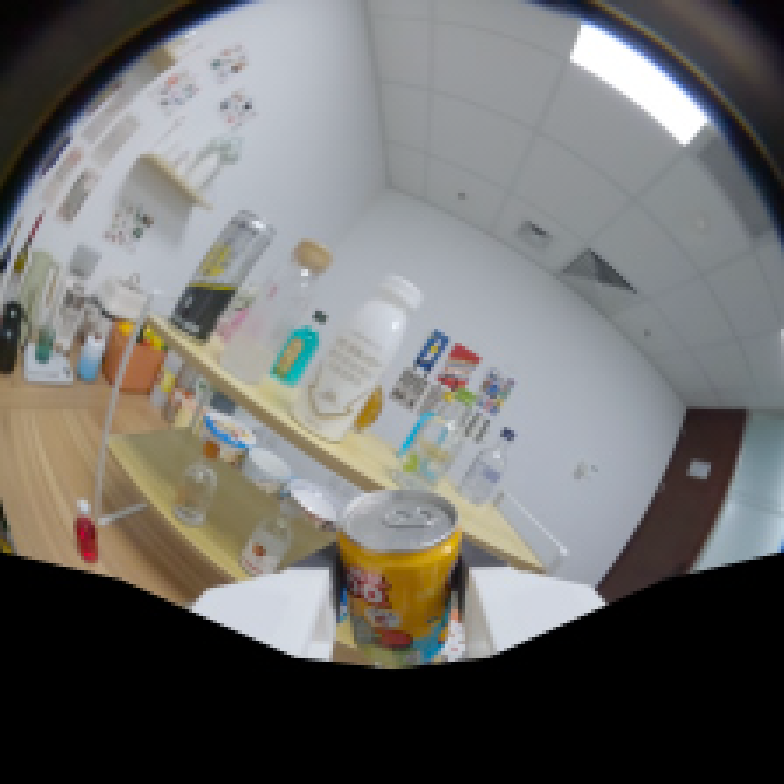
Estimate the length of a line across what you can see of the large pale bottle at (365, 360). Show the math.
True size ≈ 4.8 cm
Endpoints: (335, 340), (384, 373)
Size in pixels = √((384 - 335)² + (373 - 340)²) = 59 px
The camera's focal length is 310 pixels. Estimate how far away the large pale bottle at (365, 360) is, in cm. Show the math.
Distance from the camera = focal length × true size / size in pixels = 310 × 4.8 / 59 = 25.2 cm
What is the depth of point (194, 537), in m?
0.237
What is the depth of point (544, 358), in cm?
202.5
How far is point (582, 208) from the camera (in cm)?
123.0
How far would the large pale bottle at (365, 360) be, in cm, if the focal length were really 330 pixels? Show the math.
Distance from the camera = focal length × true size / size in pixels = 330 × 4.8 / 59 = 26.8 cm
